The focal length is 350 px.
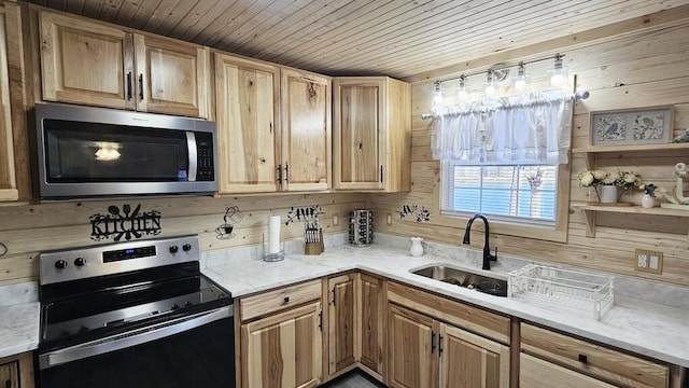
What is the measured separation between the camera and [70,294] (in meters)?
1.93

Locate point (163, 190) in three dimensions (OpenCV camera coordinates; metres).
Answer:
(-0.97, -0.02, 1.89)

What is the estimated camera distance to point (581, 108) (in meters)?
2.07

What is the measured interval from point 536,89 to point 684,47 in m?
0.69

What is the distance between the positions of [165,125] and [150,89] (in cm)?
20

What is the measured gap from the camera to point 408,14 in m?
1.81

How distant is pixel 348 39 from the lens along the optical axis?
2.16 m

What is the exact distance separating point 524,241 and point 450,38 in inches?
55.0

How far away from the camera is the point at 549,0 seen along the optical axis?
165 centimetres

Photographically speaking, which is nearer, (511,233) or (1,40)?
(1,40)

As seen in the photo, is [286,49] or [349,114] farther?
[349,114]

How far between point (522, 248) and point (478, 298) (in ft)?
2.29

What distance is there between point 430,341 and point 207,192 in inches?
63.7

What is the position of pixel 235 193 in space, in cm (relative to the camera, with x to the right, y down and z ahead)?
(-69, 0, 225)

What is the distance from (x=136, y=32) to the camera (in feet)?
6.02

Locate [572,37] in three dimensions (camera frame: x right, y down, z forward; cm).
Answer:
(134, -92, 209)

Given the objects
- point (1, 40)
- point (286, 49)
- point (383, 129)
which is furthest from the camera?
point (383, 129)

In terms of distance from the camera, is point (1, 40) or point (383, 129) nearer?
point (1, 40)

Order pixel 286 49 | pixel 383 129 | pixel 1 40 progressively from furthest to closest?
pixel 383 129 > pixel 286 49 > pixel 1 40

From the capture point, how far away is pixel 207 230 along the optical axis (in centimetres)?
247

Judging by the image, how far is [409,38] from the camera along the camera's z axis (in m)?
2.14

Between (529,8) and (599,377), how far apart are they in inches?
67.8

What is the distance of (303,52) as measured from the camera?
2.40 m
